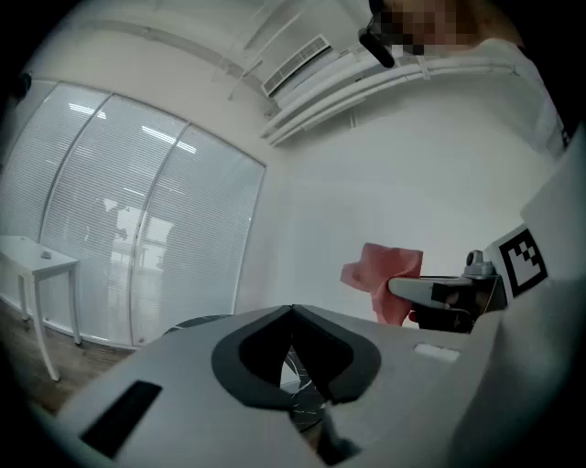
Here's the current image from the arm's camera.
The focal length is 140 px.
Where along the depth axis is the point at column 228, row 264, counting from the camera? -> It's about 56.1 inches away.
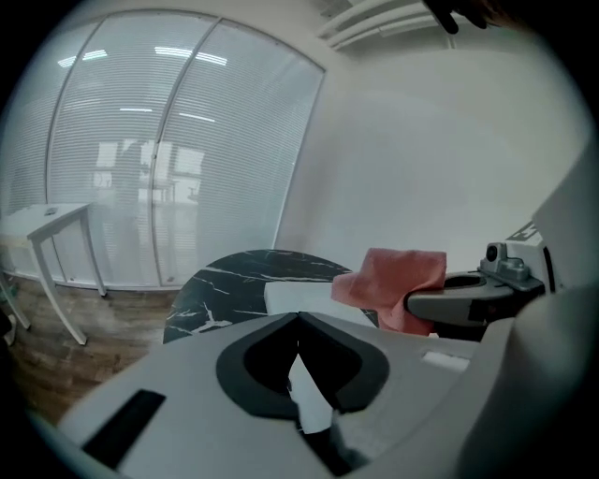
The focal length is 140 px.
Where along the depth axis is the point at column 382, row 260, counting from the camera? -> It's about 4.8 inches away.
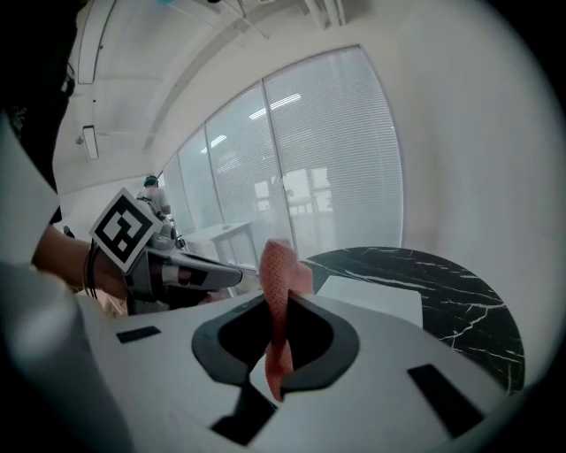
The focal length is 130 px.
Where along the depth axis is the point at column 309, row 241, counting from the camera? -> It's about 55.2 inches away.
